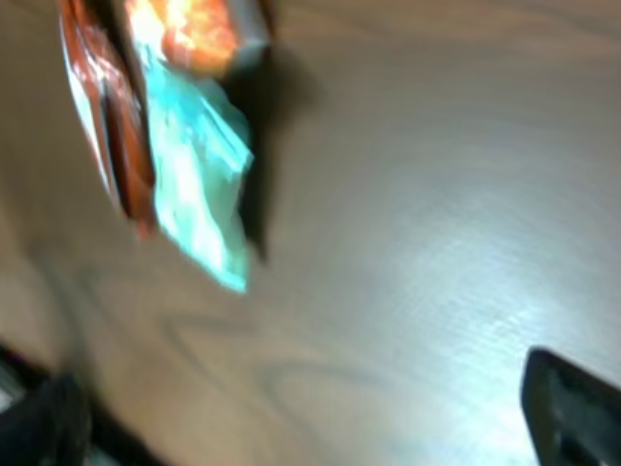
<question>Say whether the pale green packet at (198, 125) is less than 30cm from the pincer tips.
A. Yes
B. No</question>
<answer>A</answer>
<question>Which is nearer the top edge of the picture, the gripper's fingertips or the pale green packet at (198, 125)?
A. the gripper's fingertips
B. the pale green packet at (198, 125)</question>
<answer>B</answer>
